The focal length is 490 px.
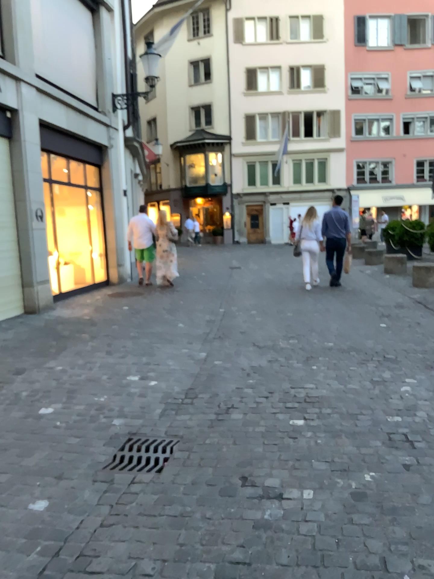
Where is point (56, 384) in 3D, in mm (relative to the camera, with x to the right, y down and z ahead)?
(-1384, 879, 4219)

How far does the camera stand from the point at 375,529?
6.91ft

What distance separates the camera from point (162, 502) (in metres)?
2.42

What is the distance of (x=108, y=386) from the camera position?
4.18 metres

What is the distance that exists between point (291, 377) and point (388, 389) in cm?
81

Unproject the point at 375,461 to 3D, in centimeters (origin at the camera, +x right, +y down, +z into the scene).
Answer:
(88, 99, 269)

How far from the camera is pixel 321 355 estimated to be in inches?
190

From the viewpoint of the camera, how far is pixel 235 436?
314 centimetres

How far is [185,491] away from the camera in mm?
2516

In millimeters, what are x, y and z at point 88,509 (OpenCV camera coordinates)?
(-630, 1112, 2396)

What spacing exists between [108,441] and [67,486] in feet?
1.85

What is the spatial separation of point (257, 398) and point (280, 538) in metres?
1.73

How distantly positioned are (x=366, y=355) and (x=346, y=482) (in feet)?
7.84

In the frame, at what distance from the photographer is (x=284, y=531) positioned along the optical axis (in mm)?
2123

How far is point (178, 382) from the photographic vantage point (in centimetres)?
428

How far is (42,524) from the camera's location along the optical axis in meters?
2.28
